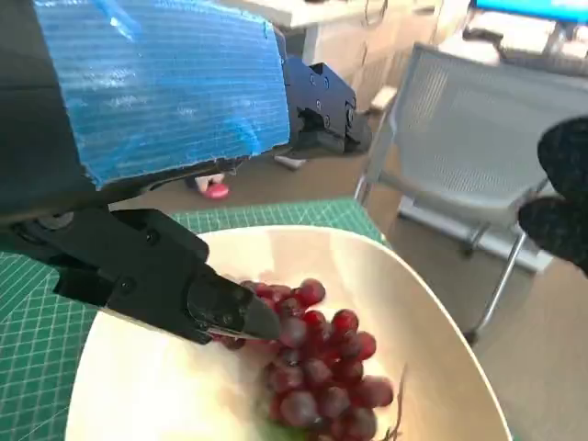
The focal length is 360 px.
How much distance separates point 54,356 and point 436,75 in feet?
3.00

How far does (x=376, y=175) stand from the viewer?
112.9cm

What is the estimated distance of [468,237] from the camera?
5.919 ft

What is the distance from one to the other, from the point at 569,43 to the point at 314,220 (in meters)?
1.16

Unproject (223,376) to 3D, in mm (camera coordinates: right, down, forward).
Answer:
(-49, 108, 253)

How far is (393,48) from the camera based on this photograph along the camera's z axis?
2.41m

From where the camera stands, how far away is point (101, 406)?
190 millimetres

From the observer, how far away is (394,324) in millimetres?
288

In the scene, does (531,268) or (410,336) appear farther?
(531,268)

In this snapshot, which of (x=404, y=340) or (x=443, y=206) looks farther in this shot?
(x=443, y=206)

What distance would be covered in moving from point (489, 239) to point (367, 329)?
1.73m

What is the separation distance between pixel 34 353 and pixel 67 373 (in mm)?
32

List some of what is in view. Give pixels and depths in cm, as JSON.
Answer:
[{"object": "grapes", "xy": [314, 365], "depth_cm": 22.8}]

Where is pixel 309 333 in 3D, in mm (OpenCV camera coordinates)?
(11, 72, 235)

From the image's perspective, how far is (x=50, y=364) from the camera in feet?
0.81

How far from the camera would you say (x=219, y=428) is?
0.738 feet

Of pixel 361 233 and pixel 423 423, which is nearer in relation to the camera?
pixel 423 423

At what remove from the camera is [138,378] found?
221 mm
